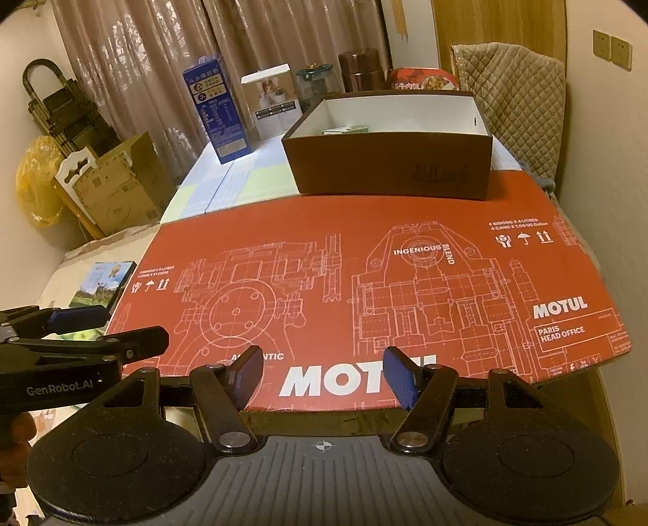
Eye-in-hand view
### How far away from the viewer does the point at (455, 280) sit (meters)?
0.358

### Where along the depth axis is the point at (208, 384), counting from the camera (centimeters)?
8.0

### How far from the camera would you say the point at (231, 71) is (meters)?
1.292

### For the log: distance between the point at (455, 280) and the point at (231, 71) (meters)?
1.608

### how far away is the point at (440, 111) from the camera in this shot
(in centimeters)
54.9

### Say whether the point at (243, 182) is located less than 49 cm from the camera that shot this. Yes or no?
no

